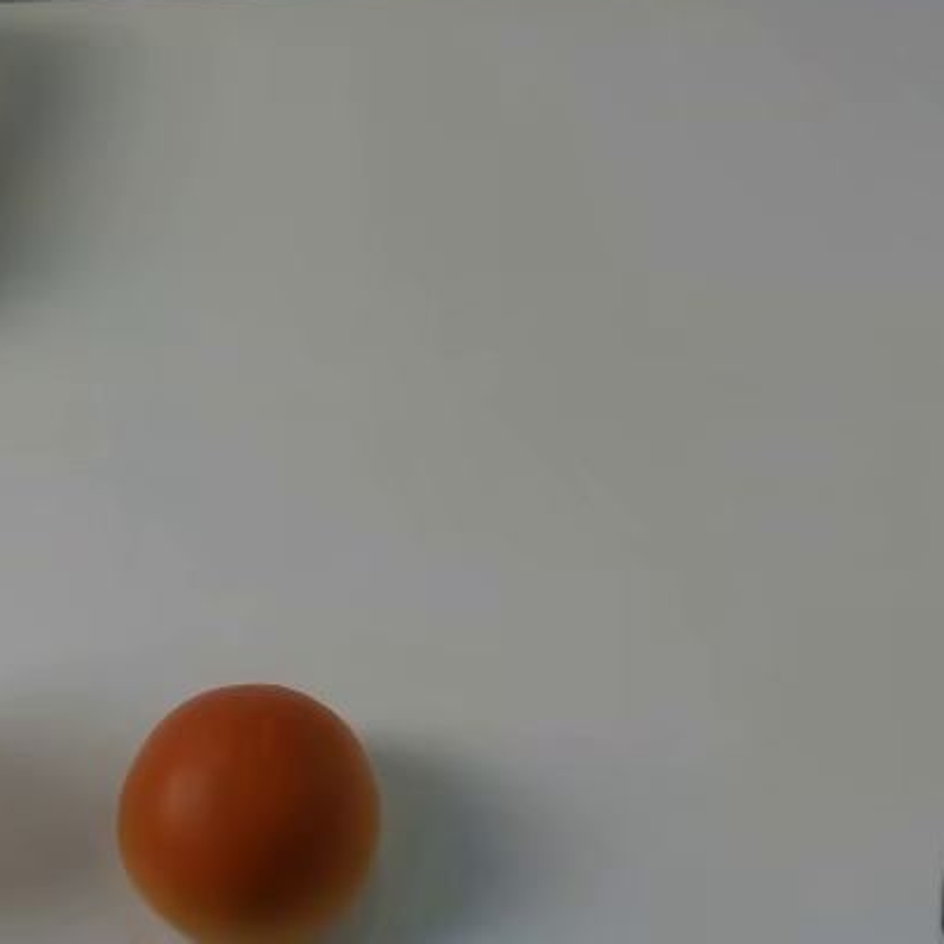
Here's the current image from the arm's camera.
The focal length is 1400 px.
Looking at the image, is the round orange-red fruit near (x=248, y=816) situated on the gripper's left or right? left
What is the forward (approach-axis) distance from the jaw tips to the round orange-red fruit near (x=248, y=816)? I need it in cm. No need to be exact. 17 cm
